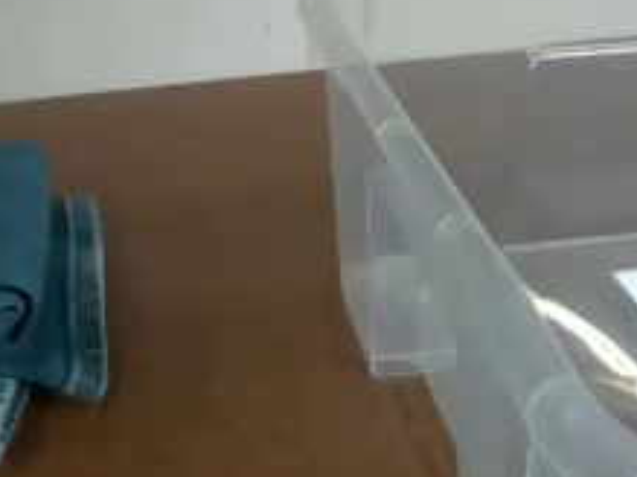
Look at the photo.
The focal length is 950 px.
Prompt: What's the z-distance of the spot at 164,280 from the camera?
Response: 43.2cm

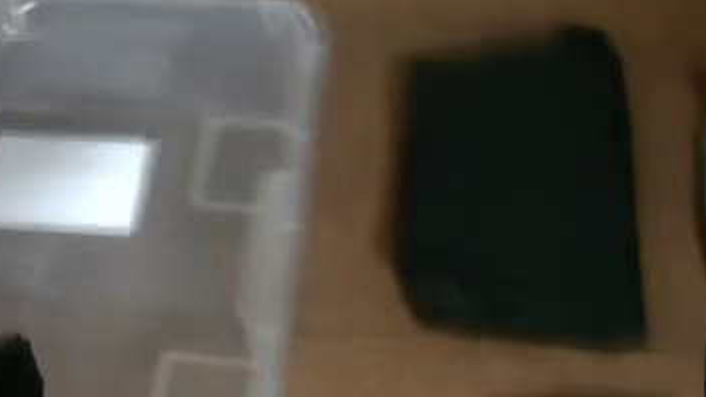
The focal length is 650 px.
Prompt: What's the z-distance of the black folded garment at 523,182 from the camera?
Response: 43.5cm

